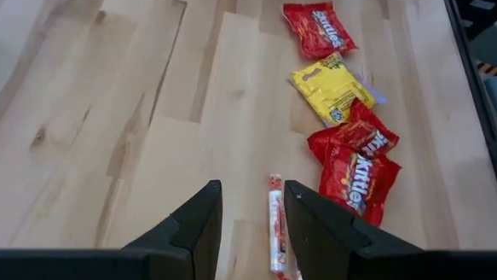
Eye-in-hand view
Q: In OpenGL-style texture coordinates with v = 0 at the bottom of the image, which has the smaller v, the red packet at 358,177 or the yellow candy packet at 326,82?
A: The red packet
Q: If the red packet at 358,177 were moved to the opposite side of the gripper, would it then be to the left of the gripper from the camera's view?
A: Yes
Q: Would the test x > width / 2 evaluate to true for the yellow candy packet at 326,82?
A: Yes
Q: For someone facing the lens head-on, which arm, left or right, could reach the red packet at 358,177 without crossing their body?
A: Left
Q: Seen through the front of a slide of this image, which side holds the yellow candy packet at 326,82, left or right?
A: Right
